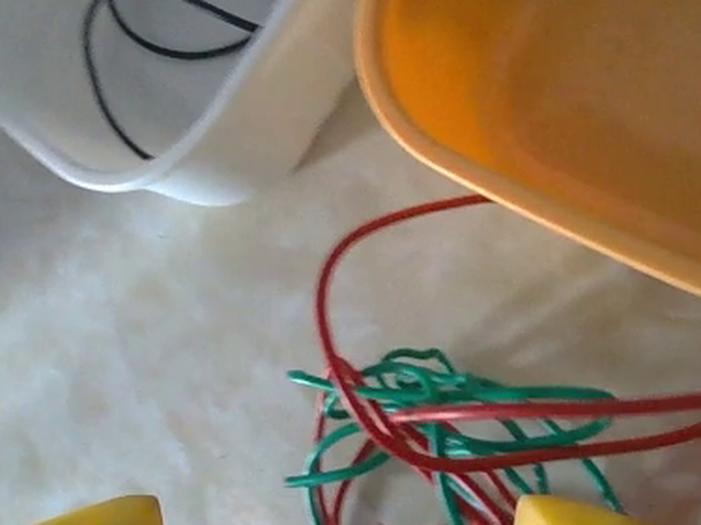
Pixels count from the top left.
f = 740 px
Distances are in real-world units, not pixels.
(1) Please estimate how far point (x=258, y=510) lies from point (x=227, y=213). A rough figure will do.
Solution: 11 centimeters
(2) Find a white tub. Give the pixel, then the depth in cm.
Solution: (x=214, y=156), 23 centimeters
